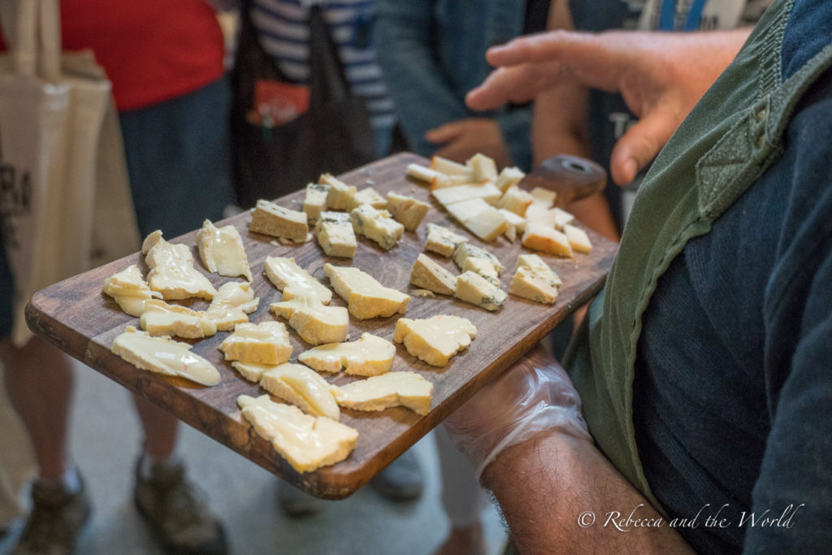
which is deeper the wooden serving board at column 380, row 431 or the board handle at column 566, row 178
Return JSON. -> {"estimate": "board handle"}
Does the board handle at column 566, row 178 measure wider than 0.065 metres across? Return JSON. -> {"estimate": false}
Tell me how far it is between the board handle at column 566, row 178 and the soft cheese slice at column 299, row 432. Answer in meters. Return JSON. -> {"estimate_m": 0.422}
